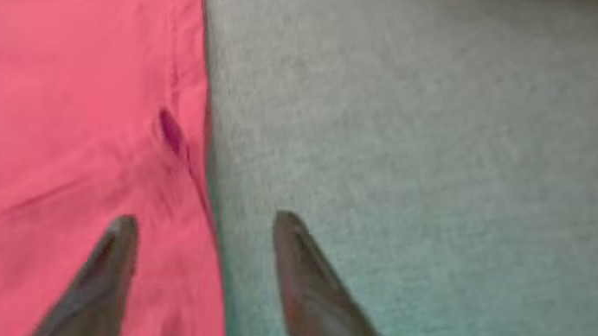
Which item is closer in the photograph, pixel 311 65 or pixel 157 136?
pixel 157 136

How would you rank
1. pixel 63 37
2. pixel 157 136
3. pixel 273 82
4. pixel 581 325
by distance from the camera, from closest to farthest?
pixel 581 325 < pixel 157 136 < pixel 273 82 < pixel 63 37

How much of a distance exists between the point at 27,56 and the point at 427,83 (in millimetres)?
178

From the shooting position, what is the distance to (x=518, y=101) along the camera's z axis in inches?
6.01

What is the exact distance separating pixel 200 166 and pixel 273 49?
0.058 metres

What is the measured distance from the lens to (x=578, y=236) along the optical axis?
13.1cm

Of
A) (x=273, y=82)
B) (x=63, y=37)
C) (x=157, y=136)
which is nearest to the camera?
(x=157, y=136)

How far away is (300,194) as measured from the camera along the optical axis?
0.142 meters

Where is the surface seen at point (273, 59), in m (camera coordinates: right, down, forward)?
(-0.010, -0.042, 0.170)

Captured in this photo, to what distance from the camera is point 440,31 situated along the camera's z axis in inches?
6.62

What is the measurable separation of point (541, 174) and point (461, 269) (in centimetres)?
3.7

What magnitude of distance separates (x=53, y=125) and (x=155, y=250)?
0.078 meters

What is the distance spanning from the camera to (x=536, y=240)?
0.430ft

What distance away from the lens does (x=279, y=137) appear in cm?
15.3

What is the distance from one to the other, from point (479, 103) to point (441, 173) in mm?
28

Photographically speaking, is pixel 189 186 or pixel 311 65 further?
pixel 311 65

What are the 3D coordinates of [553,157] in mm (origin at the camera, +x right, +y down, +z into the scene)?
(72, -3, 142)

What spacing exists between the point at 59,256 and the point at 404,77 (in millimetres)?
137

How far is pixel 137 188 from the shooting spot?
0.469 feet

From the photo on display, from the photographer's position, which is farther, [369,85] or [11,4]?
[11,4]

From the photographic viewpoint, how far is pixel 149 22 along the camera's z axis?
184 millimetres

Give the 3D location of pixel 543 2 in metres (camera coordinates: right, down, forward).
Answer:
(0.082, -0.057, 0.170)

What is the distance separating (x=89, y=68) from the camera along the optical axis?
0.177 meters
